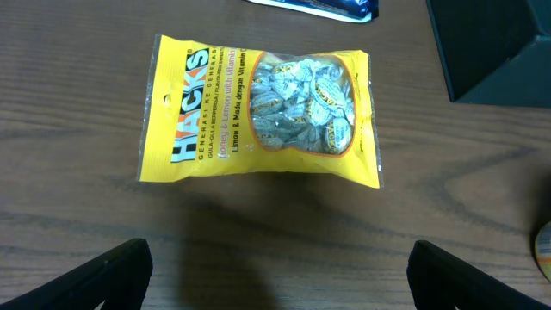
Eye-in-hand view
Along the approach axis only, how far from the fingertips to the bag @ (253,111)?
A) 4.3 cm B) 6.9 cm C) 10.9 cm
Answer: C) 10.9 cm
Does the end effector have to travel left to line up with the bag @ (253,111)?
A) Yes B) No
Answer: A) Yes
